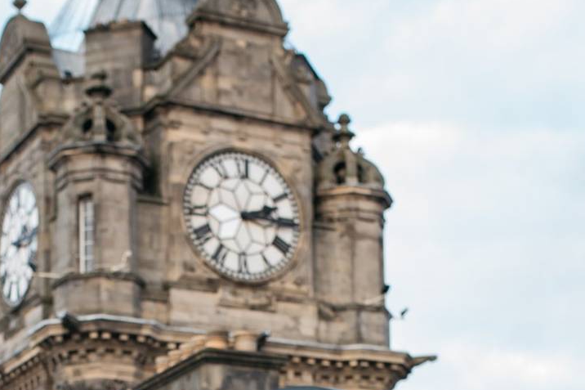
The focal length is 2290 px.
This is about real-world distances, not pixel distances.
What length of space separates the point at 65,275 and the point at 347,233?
8.13m

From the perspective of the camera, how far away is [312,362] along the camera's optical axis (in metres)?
55.1

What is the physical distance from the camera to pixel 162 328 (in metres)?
53.2

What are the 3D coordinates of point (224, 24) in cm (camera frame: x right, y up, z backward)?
(-171, 425, -5731)

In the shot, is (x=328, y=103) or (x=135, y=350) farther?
(x=328, y=103)

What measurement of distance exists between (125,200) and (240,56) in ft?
17.9

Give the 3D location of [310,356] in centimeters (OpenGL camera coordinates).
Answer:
(42, -387, -5503)

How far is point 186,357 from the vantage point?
37.2 m

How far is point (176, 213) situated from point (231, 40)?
5040 millimetres

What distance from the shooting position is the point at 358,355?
55606 mm

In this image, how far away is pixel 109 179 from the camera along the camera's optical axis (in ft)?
177

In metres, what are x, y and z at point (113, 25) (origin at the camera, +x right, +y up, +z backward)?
(-4.55, 4.29, -57.99)

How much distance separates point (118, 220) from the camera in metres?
54.0

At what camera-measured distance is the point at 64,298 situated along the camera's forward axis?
174 ft

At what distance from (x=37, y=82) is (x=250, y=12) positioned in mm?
5662

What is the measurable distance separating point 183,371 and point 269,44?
2291 centimetres

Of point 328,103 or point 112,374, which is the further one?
point 328,103

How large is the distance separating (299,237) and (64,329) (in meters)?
7.22

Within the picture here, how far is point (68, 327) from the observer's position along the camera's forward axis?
5210cm

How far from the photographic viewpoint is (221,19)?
57.3 m
